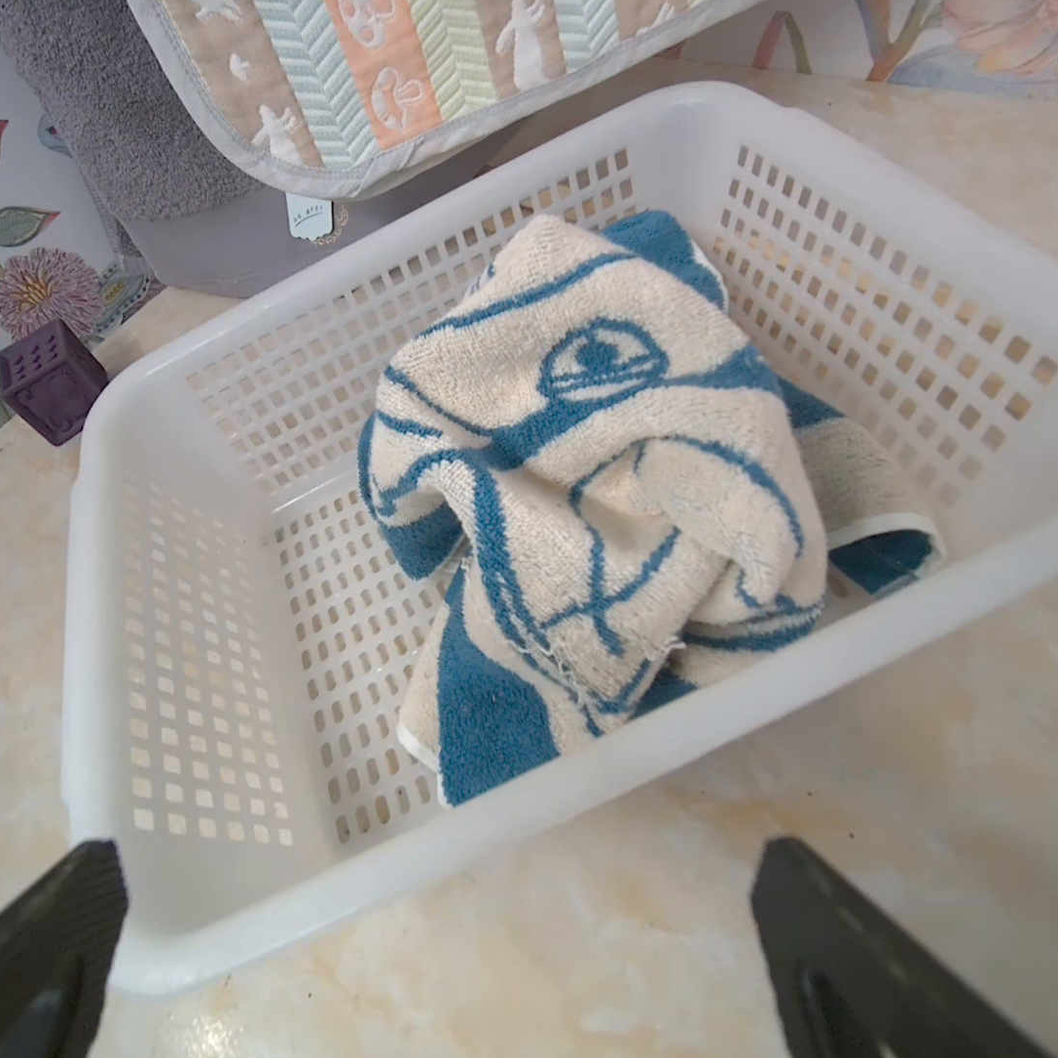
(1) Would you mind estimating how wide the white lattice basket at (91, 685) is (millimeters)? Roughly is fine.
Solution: About 353 mm, judging by the image.
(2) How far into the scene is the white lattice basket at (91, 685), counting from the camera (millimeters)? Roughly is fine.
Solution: Maybe 231 mm.
